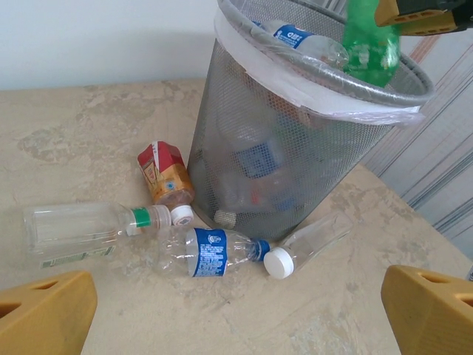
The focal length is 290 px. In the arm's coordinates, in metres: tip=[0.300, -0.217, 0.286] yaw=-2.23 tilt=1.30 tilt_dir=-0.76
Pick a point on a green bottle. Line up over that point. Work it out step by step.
Green bottle: pixel (369, 44)
Spot straight below the gripper: below the picture
Offset right in the picture ≈ 0.149 m
Offset up in the picture ≈ 0.290 m
Picture right, in the arm's axes = (cos(yaw), sin(yaw)) = (cos(-2.23), sin(-2.23)) = (-0.612, -0.790)
Picture up, in the arm's axes = (-sin(yaw), cos(yaw)) = (0.790, -0.612)
Move = offset right · picture right + offset up · picture up = 0.149 · (-0.612, -0.790) + 0.290 · (0.790, -0.612) = (0.138, -0.295) m
New position = tip + move = (0.300, -0.217) + (0.138, -0.295) = (0.438, -0.512) m
Length of the move = √(0.138² + (-0.295)²) = 0.326 m
Lined up before the move (within 0.02 m)? 0.326 ≥ 0.02, so no
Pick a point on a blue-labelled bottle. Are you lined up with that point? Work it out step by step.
Blue-labelled bottle: pixel (207, 251)
Spot straight below the gripper: below the picture
Offset right in the picture ≈ 0.039 m
Offset up in the picture ≈ 0.154 m
Picture right, in the arm's axes = (cos(yaw), sin(yaw)) = (cos(-2.23), sin(-2.23)) = (-0.612, -0.790)
Picture up, in the arm's axes = (-sin(yaw), cos(yaw)) = (0.790, -0.612)
Move = offset right · picture right + offset up · picture up = 0.039 · (-0.612, -0.790) + 0.154 · (0.790, -0.612) = (0.098, -0.125) m
New position = tip + move = (0.300, -0.217) + (0.098, -0.125) = (0.398, -0.342) m
Length of the move = √(0.098² + (-0.125)²) = 0.159 m
Lined up (within 0.02 m)? 0.159 ≥ 0.02, so no
